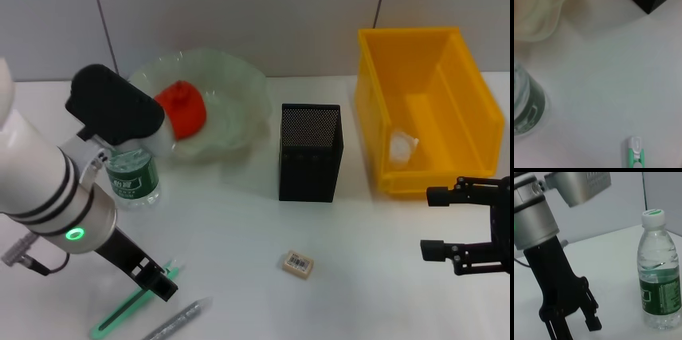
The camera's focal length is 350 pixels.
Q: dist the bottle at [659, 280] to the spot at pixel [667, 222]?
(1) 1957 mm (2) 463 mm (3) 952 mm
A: (2) 463 mm
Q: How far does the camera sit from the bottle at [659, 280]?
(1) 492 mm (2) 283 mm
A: (1) 492 mm
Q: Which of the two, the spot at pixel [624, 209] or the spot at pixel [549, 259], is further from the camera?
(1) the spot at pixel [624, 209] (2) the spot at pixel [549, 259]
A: (1) the spot at pixel [624, 209]
